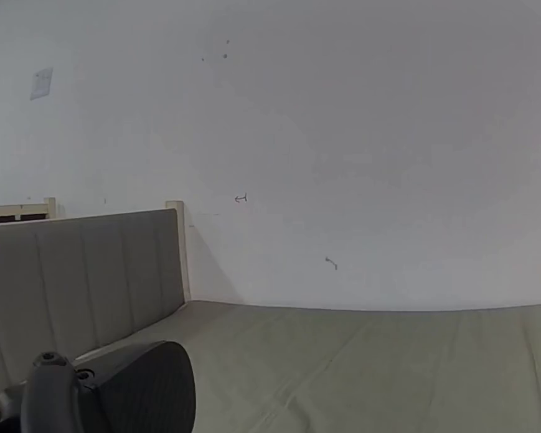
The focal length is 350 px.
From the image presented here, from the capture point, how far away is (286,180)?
1.247 metres

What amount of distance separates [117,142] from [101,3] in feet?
2.609

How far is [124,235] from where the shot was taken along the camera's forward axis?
108.9 cm

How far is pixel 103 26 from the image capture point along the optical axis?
1.571 meters

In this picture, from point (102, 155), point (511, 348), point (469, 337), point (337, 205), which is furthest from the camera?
point (102, 155)

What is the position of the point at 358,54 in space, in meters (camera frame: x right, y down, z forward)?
(0.280, -0.563, 1.113)

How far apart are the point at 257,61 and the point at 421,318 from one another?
1.078 meters

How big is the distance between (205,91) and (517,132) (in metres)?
1.172

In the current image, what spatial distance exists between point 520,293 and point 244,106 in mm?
1206

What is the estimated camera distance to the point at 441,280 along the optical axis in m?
1.075

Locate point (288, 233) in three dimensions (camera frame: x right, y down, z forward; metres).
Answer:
(0.062, 0.060, 1.262)

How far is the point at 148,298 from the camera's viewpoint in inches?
46.07

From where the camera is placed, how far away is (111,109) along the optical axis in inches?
60.98

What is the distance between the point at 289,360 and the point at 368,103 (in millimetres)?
837

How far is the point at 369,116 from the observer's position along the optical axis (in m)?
1.118

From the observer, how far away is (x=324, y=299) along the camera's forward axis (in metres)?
1.234

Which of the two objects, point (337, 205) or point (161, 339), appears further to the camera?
point (337, 205)

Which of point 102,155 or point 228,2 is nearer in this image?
point 228,2

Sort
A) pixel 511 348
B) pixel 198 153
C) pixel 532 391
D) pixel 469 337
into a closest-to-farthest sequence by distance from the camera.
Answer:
pixel 532 391, pixel 511 348, pixel 469 337, pixel 198 153

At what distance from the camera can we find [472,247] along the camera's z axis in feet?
3.371

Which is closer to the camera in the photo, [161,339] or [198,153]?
[161,339]

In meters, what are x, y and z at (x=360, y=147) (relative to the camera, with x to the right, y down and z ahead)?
(0.295, -0.230, 1.140)

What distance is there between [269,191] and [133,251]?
20.21 inches
